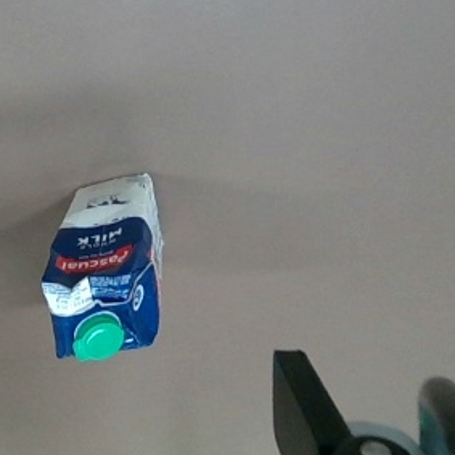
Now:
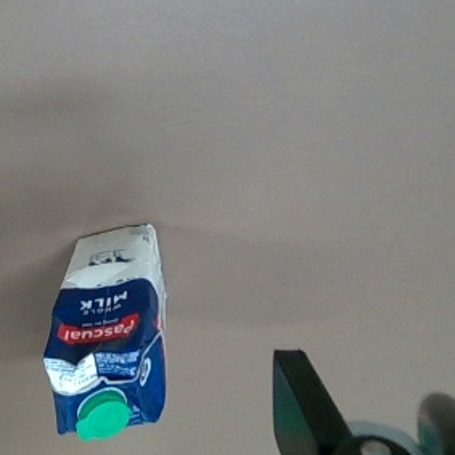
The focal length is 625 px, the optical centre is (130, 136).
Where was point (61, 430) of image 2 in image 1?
[60, 352]
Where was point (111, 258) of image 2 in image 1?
[108, 201]
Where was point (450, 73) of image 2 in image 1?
[437, 23]
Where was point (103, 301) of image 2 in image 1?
[99, 237]
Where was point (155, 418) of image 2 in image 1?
[148, 343]
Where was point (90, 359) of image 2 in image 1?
[85, 282]
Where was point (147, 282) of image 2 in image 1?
[141, 219]
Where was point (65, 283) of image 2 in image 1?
[63, 224]
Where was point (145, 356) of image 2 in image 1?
[138, 281]
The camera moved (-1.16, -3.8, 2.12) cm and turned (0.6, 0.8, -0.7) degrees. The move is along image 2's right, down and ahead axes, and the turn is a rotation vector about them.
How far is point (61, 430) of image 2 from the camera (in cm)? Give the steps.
Match in image 1: (60, 352)
Lens distortion: small
Corrected for the turn = (60, 352) rotated by (-0.6, -0.8, 0.7) degrees = (48, 359)
Shift in y = 359 - 430 = -71 px
Pixels from centre = 359 - 136 = 223 px
Depth = (focal length * move down - pixels from centre * move ahead) / shift = (625 * (-3.8) - 223 * 2.12) / (-71) = (-2375 - 472.76) / (-71) = -2847.76 / (-71) = 40.1 cm
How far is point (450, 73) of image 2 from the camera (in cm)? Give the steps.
Match in image 1: (437, 23)
Lens distortion: small
Corrected for the turn = (437, 23) rotated by (-0.6, -0.8, 0.7) degrees = (427, 34)
Shift in y = 34 - 73 = -39 px
Pixels from centre = 34 - 136 = -102 px
Depth = (focal length * move down - pixels from centre * move ahead) / shift = (625 * (-3.8) - (-102) * 2.12) / (-39) = (-2375 - (-216.24)) / (-39) = -2158.76 / (-39) = 55.4 cm
